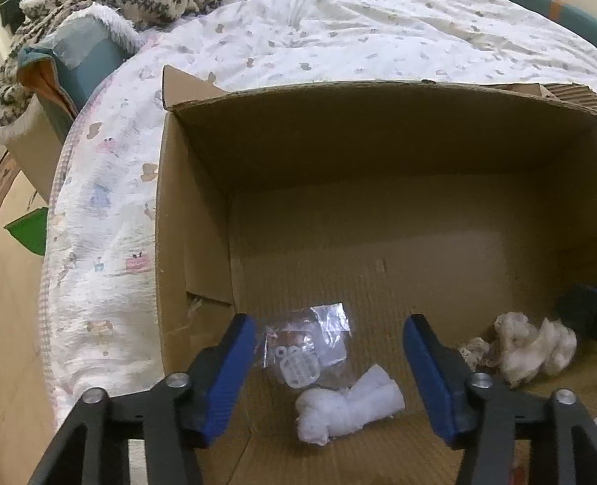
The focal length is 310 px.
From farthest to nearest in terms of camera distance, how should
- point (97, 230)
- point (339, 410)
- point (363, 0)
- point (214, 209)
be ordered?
point (363, 0) > point (97, 230) > point (214, 209) > point (339, 410)

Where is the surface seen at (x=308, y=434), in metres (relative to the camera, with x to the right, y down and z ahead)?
(0.003, 0.103, 0.143)

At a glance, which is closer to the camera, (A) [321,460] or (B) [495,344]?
(A) [321,460]

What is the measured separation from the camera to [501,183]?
21.9 cm

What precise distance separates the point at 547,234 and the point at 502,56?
598 mm

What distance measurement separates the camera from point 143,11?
430mm

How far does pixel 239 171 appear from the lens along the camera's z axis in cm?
18.9

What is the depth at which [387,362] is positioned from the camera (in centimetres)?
18.9

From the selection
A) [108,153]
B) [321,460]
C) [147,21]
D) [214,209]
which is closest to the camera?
[321,460]

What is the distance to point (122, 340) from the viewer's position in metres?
0.211

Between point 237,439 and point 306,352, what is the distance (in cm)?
7.2

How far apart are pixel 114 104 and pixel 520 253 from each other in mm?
481

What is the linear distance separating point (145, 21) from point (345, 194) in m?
0.606

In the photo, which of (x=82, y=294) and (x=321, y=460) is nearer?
(x=321, y=460)

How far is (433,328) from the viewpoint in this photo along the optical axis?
194 millimetres

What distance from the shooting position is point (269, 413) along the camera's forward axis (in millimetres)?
182

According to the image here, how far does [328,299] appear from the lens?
204 mm

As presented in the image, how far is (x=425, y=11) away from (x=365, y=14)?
319 millimetres

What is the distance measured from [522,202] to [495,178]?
3.4 centimetres

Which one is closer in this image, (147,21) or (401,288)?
(401,288)

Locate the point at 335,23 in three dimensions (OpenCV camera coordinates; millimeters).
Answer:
(78, -540, 618)

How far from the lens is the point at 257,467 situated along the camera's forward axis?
5.24 inches

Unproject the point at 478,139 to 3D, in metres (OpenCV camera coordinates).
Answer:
(0.117, -0.068, 0.169)
